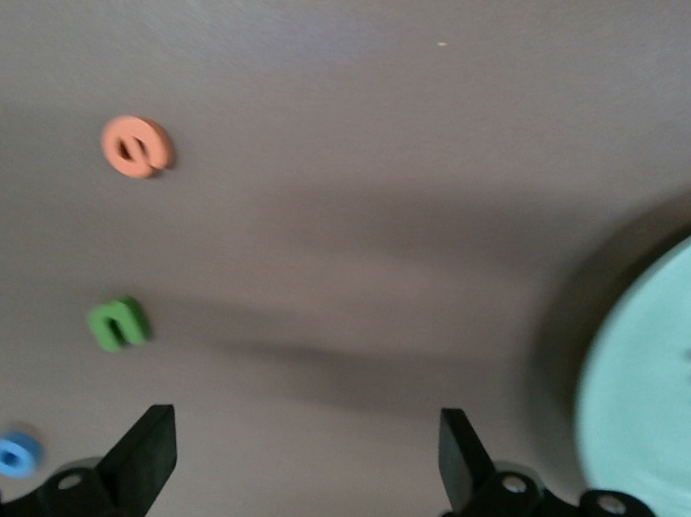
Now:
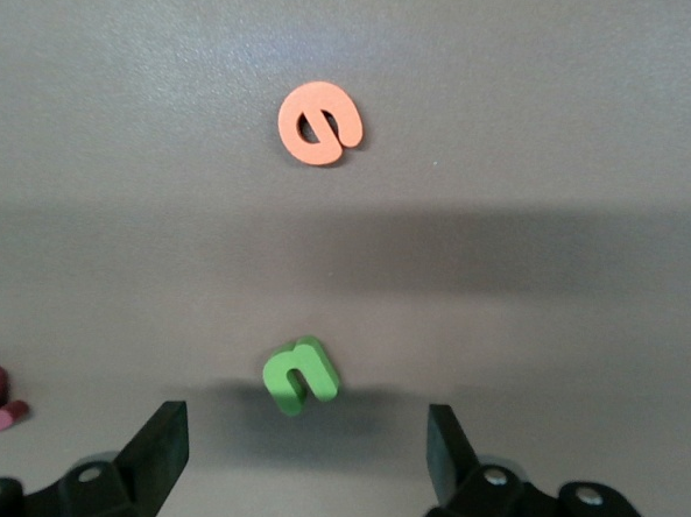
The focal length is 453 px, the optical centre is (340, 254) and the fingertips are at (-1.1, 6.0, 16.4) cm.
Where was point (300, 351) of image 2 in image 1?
[117, 307]
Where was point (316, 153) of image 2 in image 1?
[131, 168]
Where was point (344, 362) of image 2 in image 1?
[153, 318]
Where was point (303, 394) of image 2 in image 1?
[119, 337]
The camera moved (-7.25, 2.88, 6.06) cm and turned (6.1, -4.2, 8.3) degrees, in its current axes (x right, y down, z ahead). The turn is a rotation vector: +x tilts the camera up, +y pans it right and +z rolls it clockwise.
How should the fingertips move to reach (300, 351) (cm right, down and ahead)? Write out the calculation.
Match in image 1: (117, 307)
Lens distortion: small
With the camera's turn undone = (117, 307) rotated by (-6.1, 4.2, -8.3) degrees = (166, 383)
Disparity in x = 166 − 300 = -134 px
Pixels from centre = 166 − 340 = -174 px
Depth = (focal length × move right − pixels from centre × move ahead) / disparity = (453 × (-7.25) − (-174) × 6.06) / (-134) = (-3284.25 − (-1054.44)) / (-134) = -2229.81 / (-134) = 16.6 cm
Right of the camera = (x − centre x) × depth / focal length = (300 − 340) × 16.6 / 453 = -1.5 cm
Down from the camera = (y − centre y) × depth / focal length = (351 − 254) × 16.6 / 453 = 3.6 cm
From the fingertips = (right, down, depth) − fingertips = (-1.5, 3.6, 16.6) − (-1.1, 6.0, 16.4) = (-0.4, -2.4, 0.2) cm
Between the fingers? no
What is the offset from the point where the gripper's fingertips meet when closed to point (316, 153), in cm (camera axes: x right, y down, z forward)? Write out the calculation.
Match in image 1: (131, 168)
Lens distortion: small
With the camera's turn undone = (131, 168) rotated by (-6.1, 4.2, -8.3) degrees = (166, 246)
Disparity in x = 166 − 316 = -150 px
Pixels from centre = 166 − 340 = -174 px
Depth = (focal length × move right − pixels from centre × move ahead) / disparity = (453 × (-7.25) − (-174) × 6.06) / (-150) = (-3284.25 − (-1054.44)) / (-150) = -2229.81 / (-150) = 14.9 cm
Right of the camera = (x − centre x) × depth / focal length = (316 − 340) × 14.9 / 453 = -0.8 cm
Down from the camera = (y − centre y) × depth / focal length = (153 − 254) × 14.9 / 453 = -3.3 cm
From the fingertips = (right, down, depth) − fingertips = (-0.8, -3.3, 14.9) − (-1.1, 6.0, 16.4) = (0.3, -9.3, -1.5) cm
Between the fingers? no
